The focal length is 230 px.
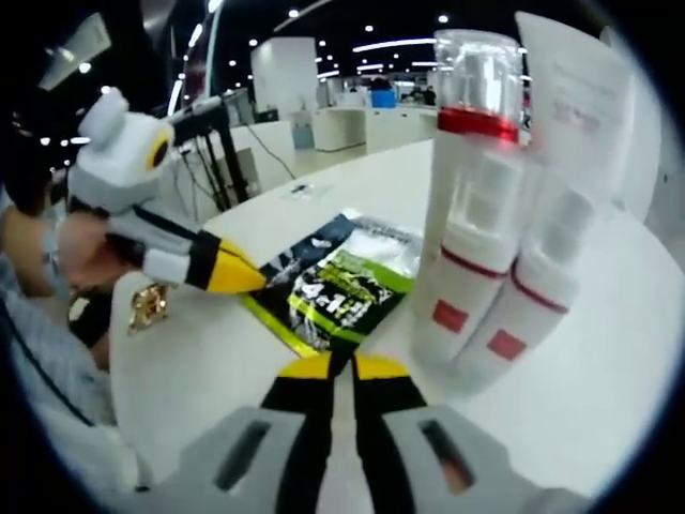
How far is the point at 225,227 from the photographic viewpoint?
0.907 feet

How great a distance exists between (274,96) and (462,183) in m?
4.10

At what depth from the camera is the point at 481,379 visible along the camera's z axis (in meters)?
0.09

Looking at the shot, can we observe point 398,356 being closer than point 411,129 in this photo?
Yes

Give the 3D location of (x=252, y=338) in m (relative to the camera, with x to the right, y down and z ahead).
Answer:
(-0.067, 0.062, 0.148)

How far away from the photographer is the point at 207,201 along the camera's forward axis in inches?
56.59

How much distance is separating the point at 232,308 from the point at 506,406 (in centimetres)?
21.8

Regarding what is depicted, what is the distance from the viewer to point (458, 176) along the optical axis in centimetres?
7.0

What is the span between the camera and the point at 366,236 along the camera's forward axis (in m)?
0.23

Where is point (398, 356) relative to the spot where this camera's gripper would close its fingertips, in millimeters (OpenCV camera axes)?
(24, 10, 3)

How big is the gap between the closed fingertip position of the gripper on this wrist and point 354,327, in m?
0.02

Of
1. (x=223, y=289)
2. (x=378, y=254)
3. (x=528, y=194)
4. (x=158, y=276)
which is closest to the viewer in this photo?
(x=528, y=194)

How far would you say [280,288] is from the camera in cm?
18.1

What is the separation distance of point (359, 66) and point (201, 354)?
5888 millimetres

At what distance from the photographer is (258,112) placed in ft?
10.08

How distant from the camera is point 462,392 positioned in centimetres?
10.3

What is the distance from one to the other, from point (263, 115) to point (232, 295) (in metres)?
3.99

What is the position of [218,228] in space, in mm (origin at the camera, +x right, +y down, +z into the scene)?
(-174, -37, 278)

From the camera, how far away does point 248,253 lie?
0.745ft

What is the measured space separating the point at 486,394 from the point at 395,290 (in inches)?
4.11

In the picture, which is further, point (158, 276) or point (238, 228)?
point (238, 228)

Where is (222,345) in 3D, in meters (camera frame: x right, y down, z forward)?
(-0.092, 0.069, 0.142)

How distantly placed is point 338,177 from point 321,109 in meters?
3.12

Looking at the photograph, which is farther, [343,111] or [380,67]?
[380,67]

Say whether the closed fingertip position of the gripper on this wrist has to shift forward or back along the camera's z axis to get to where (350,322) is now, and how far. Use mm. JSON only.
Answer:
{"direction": "forward", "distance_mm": 23}

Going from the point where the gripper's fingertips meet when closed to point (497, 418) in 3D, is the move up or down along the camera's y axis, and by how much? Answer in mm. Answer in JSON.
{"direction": "down", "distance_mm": 43}

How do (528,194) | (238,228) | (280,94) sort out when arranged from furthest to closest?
(280,94)
(238,228)
(528,194)
